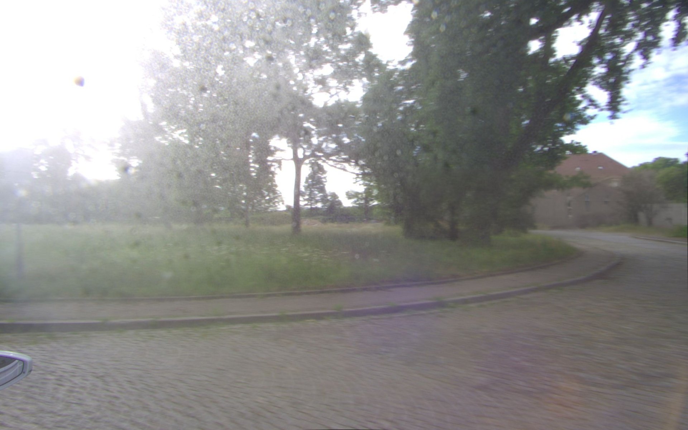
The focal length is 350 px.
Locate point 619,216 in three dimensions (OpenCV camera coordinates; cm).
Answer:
(4135, -67, 5284)

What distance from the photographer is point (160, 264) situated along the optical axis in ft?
26.0

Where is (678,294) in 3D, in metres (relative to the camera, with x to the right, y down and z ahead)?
(7.02, 1.47, 7.39)

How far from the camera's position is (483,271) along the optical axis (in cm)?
946

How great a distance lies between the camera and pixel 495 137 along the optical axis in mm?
8667

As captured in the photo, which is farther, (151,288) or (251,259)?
(251,259)

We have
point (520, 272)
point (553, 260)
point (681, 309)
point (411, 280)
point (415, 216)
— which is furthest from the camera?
point (415, 216)

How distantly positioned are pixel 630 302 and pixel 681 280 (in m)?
3.92

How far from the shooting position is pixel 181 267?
315 inches

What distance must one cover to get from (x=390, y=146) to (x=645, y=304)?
30.2 ft

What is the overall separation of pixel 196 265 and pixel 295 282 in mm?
2421

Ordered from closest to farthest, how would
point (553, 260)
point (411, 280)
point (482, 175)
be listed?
point (411, 280)
point (482, 175)
point (553, 260)

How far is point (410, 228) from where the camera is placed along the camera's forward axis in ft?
72.8

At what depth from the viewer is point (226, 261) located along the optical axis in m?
8.59

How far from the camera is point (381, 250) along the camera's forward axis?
12901mm

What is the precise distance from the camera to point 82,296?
6.79 m

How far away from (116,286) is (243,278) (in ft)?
8.06

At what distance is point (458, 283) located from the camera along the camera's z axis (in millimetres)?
8423

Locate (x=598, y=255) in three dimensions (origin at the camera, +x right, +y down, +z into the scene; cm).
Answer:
(1043, 134, 1443)

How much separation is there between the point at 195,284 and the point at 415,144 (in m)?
11.1

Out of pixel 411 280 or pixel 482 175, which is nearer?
pixel 411 280

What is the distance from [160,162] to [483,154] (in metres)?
28.5

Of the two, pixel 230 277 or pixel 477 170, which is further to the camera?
pixel 477 170
